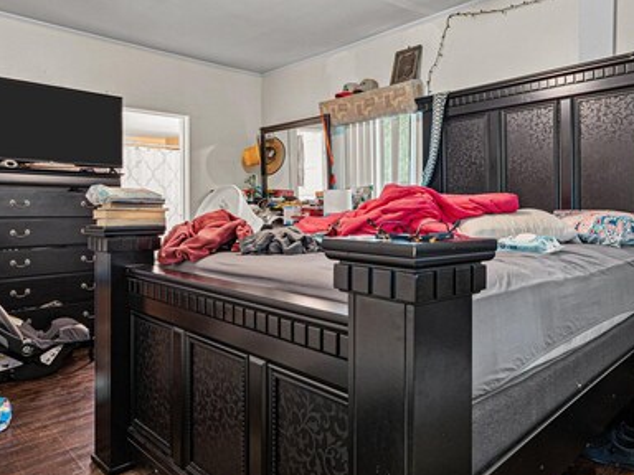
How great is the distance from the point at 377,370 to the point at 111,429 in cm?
153

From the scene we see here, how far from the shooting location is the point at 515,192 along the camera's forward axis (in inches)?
125

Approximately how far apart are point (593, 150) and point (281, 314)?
2.36 m

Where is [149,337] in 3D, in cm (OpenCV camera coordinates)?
(-64, 38, 203)

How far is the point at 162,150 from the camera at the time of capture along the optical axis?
22.6 feet

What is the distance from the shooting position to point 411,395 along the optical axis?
0.91 meters

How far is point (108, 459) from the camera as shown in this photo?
6.98ft

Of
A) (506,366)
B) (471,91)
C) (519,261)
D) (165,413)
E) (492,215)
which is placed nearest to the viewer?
(506,366)

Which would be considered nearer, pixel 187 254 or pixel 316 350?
pixel 316 350

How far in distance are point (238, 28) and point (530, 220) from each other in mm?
3038

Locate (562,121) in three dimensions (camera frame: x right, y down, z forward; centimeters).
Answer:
(153, -72, 289)

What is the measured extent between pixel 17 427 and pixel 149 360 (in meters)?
1.08

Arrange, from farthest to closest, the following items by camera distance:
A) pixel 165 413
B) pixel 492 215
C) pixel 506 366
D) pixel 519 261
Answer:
pixel 492 215, pixel 165 413, pixel 519 261, pixel 506 366

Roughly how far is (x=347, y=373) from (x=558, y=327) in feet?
2.37

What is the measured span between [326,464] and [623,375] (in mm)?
1283

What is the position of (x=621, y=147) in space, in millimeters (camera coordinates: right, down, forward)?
(1748, -514, 2645)

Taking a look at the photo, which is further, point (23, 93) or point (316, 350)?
point (23, 93)

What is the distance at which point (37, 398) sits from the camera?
303cm

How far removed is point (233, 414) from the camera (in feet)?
5.19

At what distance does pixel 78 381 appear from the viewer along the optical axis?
3.30m

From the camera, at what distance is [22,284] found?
12.1 ft

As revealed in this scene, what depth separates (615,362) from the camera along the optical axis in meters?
1.82

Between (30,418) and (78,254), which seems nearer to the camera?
(30,418)
